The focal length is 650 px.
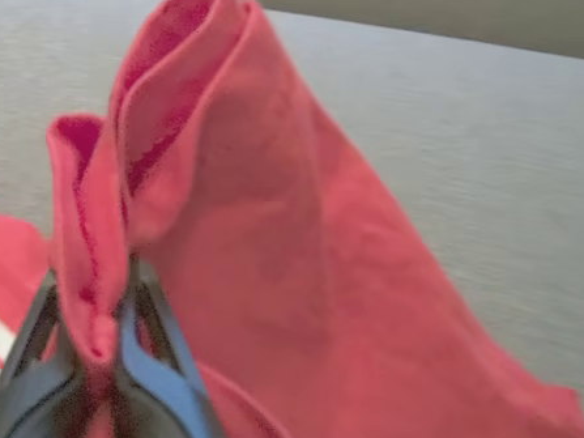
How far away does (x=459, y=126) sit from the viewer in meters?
0.31

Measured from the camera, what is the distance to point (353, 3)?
1.663 ft

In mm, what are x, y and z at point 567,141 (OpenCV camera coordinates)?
(109, -32, 312)

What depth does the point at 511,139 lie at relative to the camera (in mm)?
309

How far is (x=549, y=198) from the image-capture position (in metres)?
0.29

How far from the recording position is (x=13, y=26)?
34.1 cm

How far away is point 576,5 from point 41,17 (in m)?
0.35

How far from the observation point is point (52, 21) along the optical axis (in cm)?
34.7

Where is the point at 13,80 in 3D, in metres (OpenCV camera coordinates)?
(-0.139, -0.072, 0.309)

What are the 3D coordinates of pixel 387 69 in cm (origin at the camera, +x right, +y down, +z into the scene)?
(4.3, -7.1, 33.5)

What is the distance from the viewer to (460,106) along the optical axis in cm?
32.1

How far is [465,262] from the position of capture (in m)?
0.26

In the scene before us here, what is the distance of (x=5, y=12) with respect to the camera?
0.35 m
